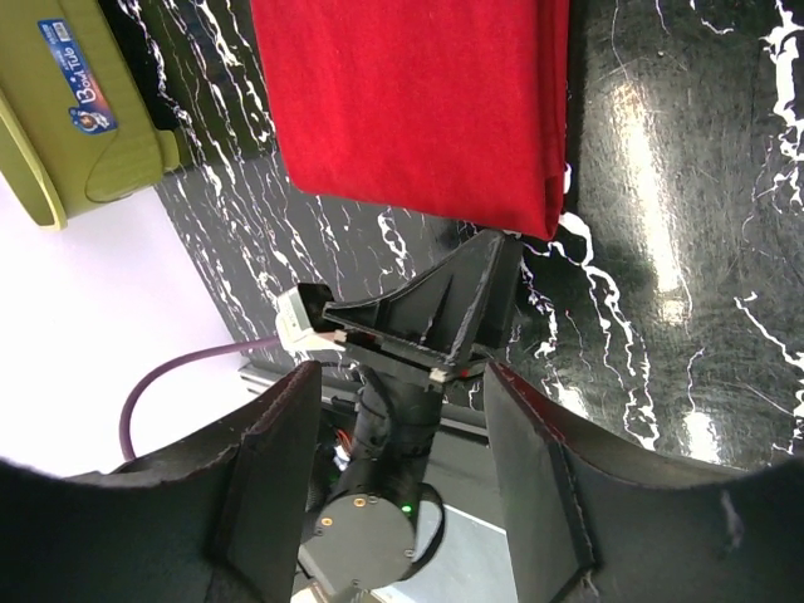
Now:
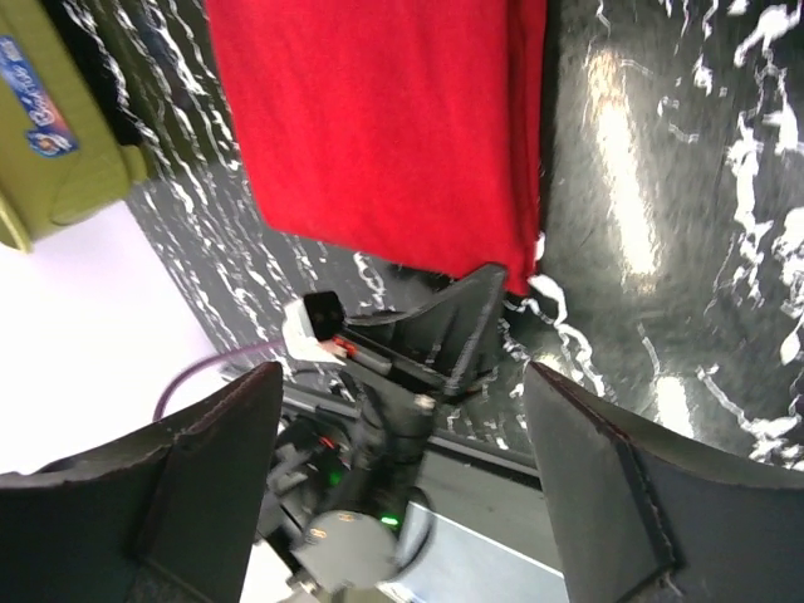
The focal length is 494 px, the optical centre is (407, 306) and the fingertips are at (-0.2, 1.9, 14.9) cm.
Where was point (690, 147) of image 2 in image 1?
[724, 41]
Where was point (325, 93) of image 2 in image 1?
[356, 30]
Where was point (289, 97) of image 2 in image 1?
[321, 40]
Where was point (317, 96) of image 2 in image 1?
[348, 35]
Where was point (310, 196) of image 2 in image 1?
[337, 144]
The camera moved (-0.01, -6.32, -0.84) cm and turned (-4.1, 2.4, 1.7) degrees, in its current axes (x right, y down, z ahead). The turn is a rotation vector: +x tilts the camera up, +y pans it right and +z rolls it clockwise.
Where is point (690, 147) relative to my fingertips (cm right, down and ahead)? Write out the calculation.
Match in image 1: (724, 41)
Lens distortion: small
Corrected for the turn = (724, 41) rotated by (4.1, -2.4, -1.7) degrees = (700, -8)
Parallax in y = -8 - 147 = -155 px
Pixels from centre = -8 - 306 = -314 px
Depth = (focal length * move down - pixels from centre * move ahead) / parallax = (494 * (-6.32) - (-314) * (-0.84)) / (-155) = (-3122.08 - 263.76) / (-155) = -3385.84 / (-155) = 21.8 cm
Right of the camera ~ 12.7 cm
Down from the camera ~ -7.1 cm
From the fingertips = (right, down, depth) - fingertips = (12.7, -7.1, 21.8) - (-0.2, 1.9, 14.9) = (12.9, -9.0, 6.9) cm
Between the fingers? no
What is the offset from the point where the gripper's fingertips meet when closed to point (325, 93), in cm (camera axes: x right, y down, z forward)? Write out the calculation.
Match in image 1: (356, 30)
Lens distortion: small
Corrected for the turn = (356, 30) rotated by (4.1, -2.4, -1.7) degrees = (323, -18)
Parallax in y = -18 - 93 = -111 px
Pixels from centre = -18 - 306 = -324 px
Depth = (focal length * move down - pixels from centre * move ahead) / parallax = (494 * (-6.32) - (-324) * (-0.84)) / (-111) = (-3122.08 - 272.16) / (-111) = -3394.24 / (-111) = 30.6 cm
Right of the camera ~ -5.0 cm
Down from the camera ~ -13.3 cm
From the fingertips = (right, down, depth) - fingertips = (-5.0, -13.3, 30.6) - (-0.2, 1.9, 14.9) = (-4.8, -15.2, 15.7) cm
Between the fingers? no
